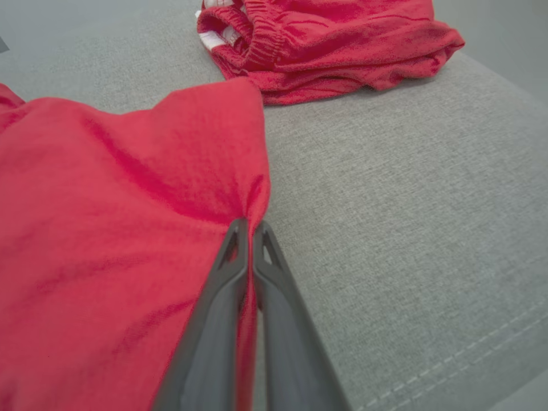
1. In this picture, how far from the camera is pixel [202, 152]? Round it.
11 cm
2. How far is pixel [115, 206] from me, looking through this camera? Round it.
10 cm
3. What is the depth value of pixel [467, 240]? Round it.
14 cm
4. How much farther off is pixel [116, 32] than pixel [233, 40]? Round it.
5 cm
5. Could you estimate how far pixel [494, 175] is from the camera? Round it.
16 cm
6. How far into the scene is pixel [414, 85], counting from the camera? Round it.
20 cm
